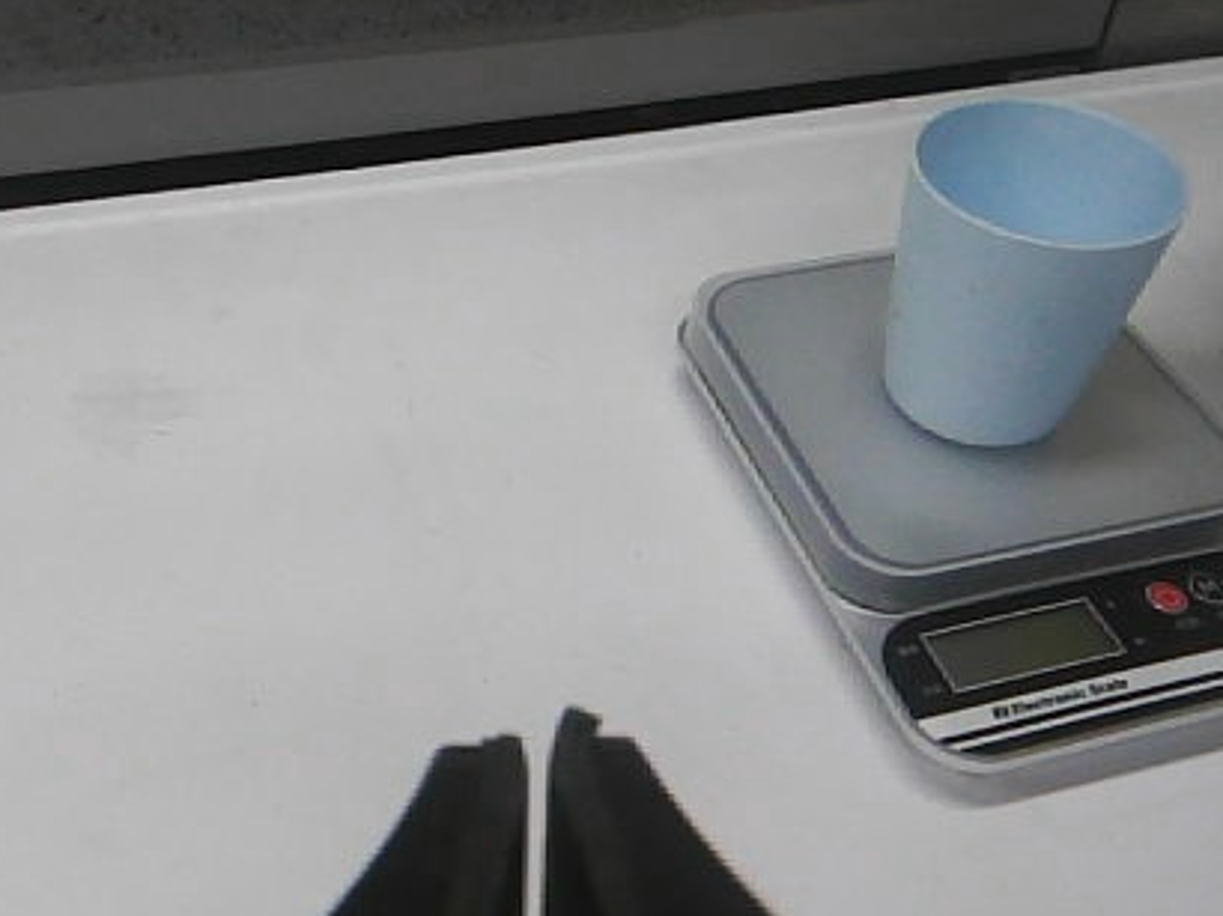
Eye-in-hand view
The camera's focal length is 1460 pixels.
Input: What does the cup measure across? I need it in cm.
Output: That'd be about 6.9cm.
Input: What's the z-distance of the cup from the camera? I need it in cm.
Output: The camera is 44.1cm from the cup.
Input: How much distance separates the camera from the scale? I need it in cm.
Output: Looks like 43.0cm.
